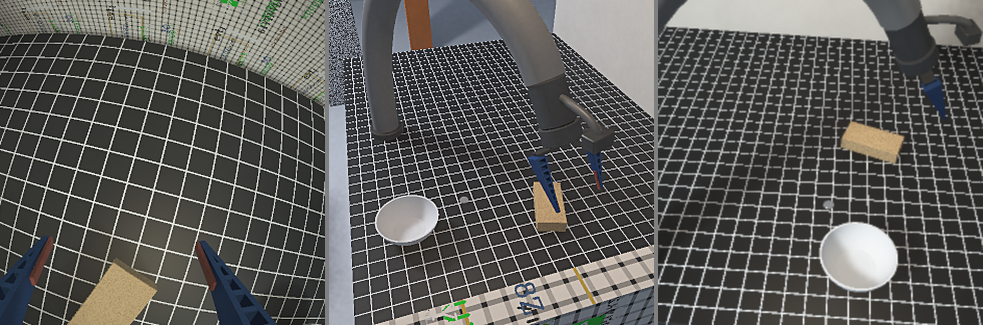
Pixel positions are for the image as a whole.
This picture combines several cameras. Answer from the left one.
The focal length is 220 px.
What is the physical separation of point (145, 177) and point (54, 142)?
134 mm

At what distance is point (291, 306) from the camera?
0.253 m

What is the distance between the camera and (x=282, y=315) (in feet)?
0.818

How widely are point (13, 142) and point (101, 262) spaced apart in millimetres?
216

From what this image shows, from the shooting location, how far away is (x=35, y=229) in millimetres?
247

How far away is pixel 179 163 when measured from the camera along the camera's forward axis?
286 millimetres

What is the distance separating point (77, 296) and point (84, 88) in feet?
0.957

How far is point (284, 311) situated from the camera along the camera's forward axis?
9.87 inches

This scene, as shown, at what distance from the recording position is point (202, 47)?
350mm

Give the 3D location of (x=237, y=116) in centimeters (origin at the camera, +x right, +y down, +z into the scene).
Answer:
(11.1, -6.9, 31.1)

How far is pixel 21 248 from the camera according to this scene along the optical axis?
238 mm

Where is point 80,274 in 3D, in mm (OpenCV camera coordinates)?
(-101, 142, 240)

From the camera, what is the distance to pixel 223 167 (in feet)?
0.952

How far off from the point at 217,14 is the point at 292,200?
292 millimetres

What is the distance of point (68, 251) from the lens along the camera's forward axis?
0.245 m

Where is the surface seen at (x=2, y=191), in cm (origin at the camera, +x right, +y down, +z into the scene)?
(-22.6, 3.8, 25.3)
